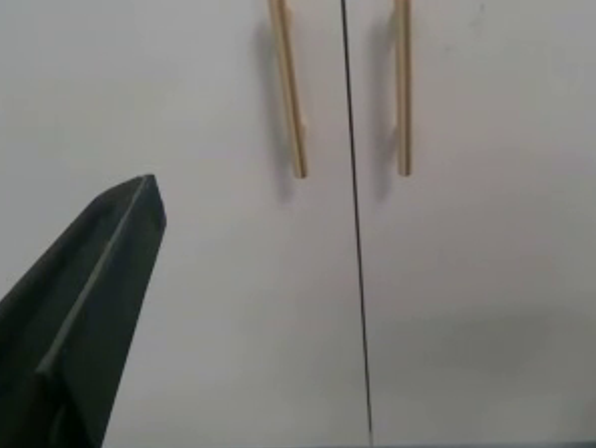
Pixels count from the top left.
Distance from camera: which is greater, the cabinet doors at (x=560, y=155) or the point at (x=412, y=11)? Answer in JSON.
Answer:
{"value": "cabinet doors at (x=560, y=155)"}
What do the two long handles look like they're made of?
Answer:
Brass or gold-toned metal
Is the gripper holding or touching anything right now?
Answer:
No, nothing that can be seen
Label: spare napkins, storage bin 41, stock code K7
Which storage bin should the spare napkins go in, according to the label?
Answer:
Storage bin 41
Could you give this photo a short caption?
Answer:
A dark gripper near pale double doors
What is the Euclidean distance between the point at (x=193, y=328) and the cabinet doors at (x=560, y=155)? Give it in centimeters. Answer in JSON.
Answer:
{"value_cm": 35.5}
